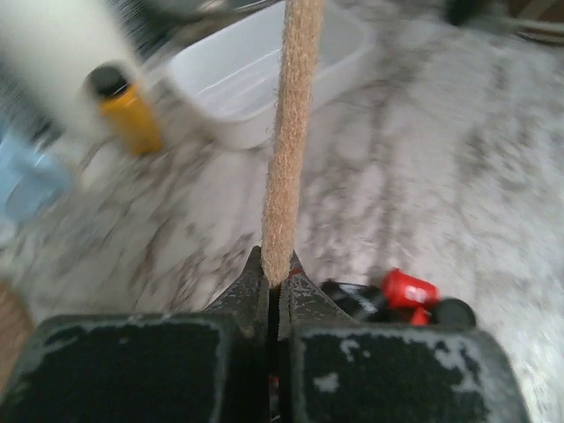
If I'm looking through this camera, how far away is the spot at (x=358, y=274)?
33.6 centimetres
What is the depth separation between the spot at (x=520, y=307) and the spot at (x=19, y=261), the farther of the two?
6.4 centimetres
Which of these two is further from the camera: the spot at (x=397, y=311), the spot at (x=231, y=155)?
the spot at (x=231, y=155)
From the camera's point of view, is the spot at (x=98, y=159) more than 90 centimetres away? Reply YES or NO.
NO
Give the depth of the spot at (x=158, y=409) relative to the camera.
2.9 centimetres
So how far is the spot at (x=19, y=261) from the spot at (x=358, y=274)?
36.3 centimetres
